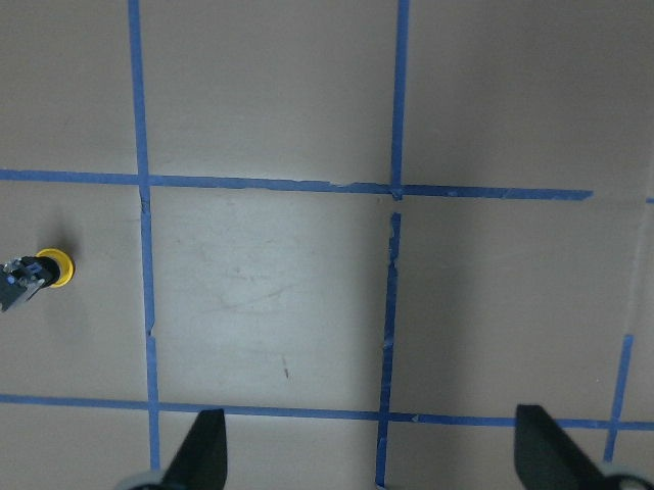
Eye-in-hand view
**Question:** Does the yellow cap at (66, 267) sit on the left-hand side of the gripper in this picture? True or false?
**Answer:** true

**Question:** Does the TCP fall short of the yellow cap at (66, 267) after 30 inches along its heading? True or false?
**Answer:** false

